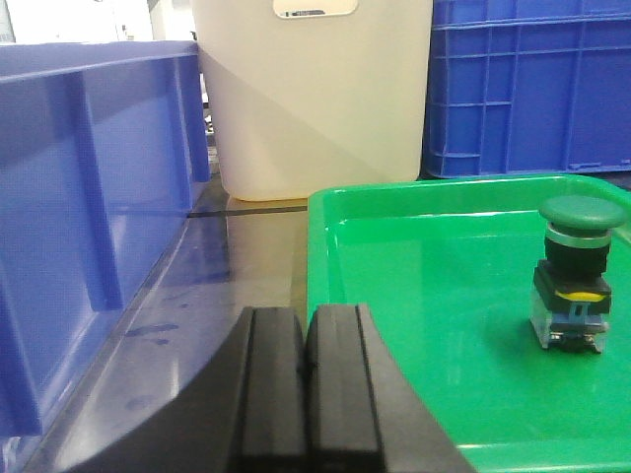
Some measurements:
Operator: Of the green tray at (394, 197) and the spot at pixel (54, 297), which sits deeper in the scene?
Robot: The green tray at (394, 197)
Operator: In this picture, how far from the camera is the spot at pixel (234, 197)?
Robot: 0.539 m
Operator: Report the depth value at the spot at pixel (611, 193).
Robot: 0.406 m
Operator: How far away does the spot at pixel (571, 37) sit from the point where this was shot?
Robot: 0.496 m
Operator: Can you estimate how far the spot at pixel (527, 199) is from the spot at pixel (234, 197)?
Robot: 0.296 m
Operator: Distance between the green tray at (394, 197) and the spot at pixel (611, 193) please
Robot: 0.176 m
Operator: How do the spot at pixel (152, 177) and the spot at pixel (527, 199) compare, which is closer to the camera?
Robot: The spot at pixel (152, 177)
